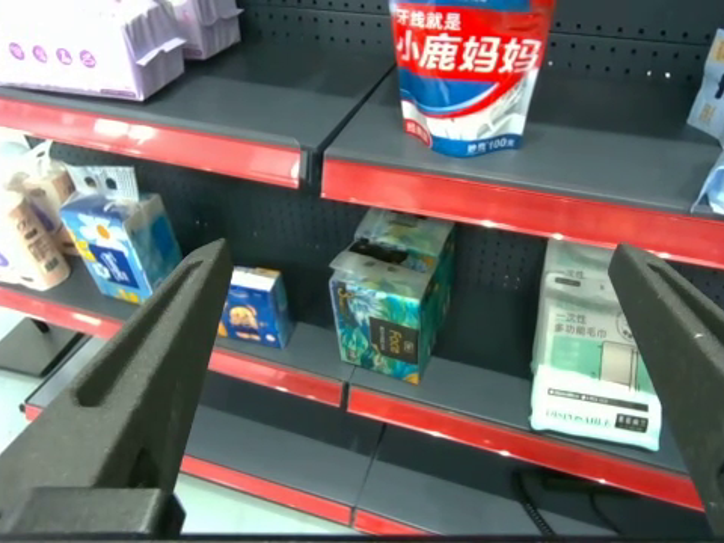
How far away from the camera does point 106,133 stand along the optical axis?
0.56m

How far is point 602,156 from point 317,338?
49.8cm

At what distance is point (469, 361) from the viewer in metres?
0.77

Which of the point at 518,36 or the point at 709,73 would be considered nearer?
the point at 518,36

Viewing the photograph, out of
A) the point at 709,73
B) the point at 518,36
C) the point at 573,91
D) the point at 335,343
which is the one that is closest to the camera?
the point at 518,36

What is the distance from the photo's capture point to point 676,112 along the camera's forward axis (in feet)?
1.79

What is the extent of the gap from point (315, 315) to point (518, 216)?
0.46m

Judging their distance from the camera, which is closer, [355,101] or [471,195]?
[471,195]

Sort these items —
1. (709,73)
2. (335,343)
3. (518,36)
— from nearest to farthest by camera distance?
(518,36) → (709,73) → (335,343)

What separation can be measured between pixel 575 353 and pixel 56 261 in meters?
0.85

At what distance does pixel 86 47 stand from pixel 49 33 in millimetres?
43

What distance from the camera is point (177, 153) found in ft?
1.77

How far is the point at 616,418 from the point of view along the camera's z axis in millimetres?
655

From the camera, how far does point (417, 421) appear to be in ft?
2.33

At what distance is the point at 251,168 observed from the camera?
518 mm

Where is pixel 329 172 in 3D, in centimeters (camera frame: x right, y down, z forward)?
(-3.1, -9.7, 49.4)

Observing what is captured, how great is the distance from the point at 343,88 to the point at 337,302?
0.28m

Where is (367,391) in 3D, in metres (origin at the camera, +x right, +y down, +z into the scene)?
(0.009, 0.178, 0.730)

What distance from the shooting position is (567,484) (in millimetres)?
947

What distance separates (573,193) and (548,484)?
0.73 metres

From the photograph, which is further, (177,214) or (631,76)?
(177,214)

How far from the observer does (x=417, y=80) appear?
46.9 centimetres

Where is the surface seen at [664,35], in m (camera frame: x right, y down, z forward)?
(0.359, -0.280, 0.570)
